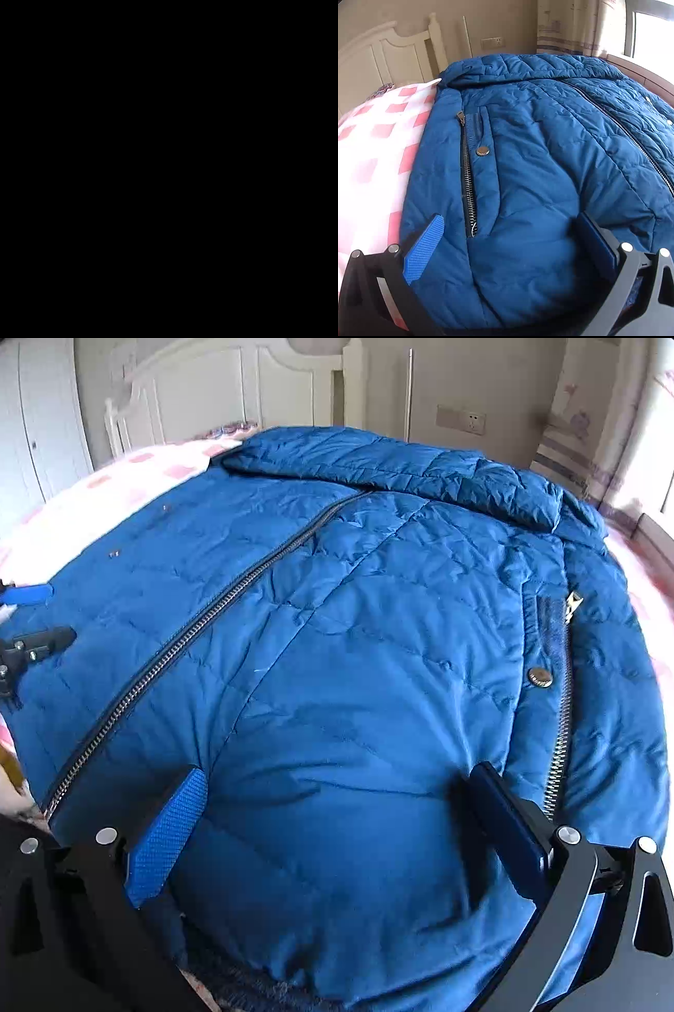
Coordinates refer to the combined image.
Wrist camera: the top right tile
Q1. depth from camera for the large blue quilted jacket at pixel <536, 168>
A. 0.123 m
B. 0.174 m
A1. A

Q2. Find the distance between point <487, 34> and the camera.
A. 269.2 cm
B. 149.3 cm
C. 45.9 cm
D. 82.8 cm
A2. D

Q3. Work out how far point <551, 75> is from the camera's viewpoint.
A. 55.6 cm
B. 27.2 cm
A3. B

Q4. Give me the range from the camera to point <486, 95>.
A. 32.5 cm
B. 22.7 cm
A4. B

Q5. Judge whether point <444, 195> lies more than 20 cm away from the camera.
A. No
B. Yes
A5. A

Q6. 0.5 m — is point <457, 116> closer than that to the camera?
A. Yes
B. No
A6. A

